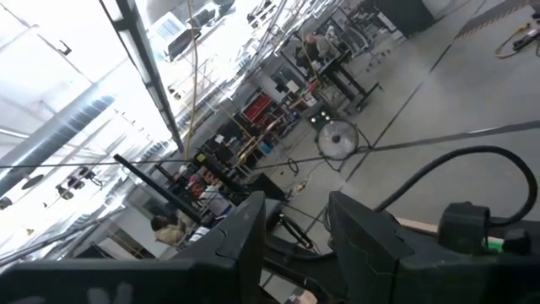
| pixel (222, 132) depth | 450 centimetres |
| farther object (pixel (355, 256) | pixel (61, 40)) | pixel (61, 40) |
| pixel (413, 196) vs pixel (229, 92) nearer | pixel (413, 196) |
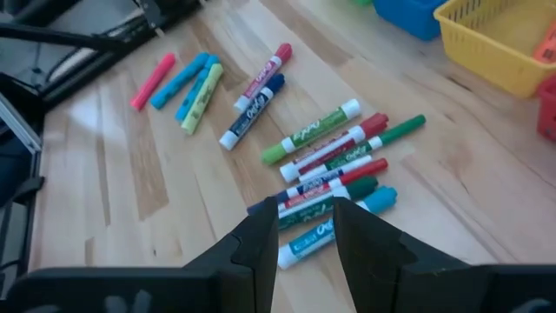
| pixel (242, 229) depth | 8 centimetres |
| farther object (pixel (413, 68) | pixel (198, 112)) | pixel (198, 112) |
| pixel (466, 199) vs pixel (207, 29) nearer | pixel (466, 199) |
